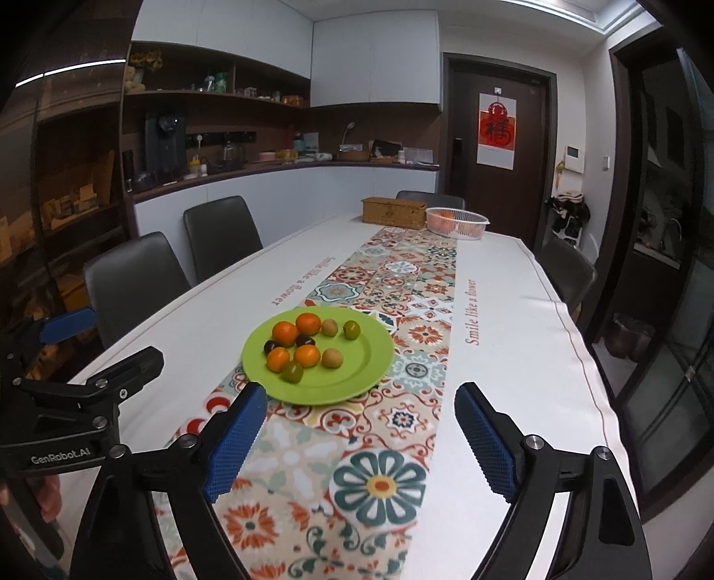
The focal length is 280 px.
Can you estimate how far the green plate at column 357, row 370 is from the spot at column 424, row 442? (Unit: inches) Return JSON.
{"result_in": 5.3}

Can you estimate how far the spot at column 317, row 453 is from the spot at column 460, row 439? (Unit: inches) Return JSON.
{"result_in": 6.3}

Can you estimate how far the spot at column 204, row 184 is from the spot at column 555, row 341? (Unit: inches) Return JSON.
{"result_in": 54.5}

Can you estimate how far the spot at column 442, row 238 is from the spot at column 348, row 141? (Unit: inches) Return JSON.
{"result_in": 65.3}

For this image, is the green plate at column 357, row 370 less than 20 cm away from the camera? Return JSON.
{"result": false}

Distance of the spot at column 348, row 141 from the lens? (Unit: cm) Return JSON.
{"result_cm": 205.9}

